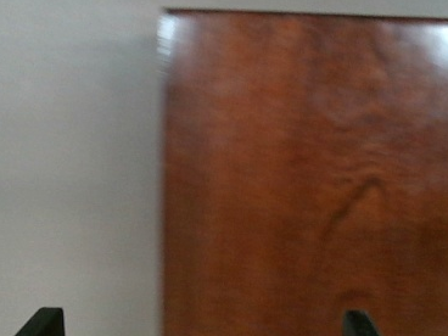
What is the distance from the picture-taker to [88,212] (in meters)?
0.59

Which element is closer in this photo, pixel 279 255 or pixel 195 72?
pixel 195 72

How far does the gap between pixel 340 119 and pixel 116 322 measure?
0.43 m

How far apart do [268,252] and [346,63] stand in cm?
15.0

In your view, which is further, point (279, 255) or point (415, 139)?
point (279, 255)

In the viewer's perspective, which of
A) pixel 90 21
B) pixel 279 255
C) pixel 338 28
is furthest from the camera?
pixel 90 21

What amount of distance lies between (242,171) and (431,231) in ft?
0.48

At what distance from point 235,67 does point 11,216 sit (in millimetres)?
409

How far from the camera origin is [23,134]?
22.74 inches

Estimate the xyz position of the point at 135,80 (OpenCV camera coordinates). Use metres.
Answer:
(-0.103, -0.103, 0.551)

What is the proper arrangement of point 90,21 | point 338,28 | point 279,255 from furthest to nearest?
point 90,21 > point 279,255 > point 338,28

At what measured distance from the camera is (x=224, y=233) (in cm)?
35.9

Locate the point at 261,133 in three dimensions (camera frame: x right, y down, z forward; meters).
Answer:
(0.027, -0.025, 0.340)

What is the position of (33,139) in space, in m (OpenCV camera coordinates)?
(-0.232, -0.035, 0.578)

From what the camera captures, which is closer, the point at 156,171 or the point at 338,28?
the point at 338,28

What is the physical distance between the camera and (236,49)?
32.9 cm

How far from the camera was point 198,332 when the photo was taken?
379 millimetres

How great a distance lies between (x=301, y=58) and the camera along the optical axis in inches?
12.84

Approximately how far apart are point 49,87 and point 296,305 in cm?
38.7

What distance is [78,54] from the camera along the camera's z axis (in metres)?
0.55

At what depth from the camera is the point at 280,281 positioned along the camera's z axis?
0.36 m

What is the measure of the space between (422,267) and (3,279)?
0.52 meters

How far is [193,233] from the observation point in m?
0.36
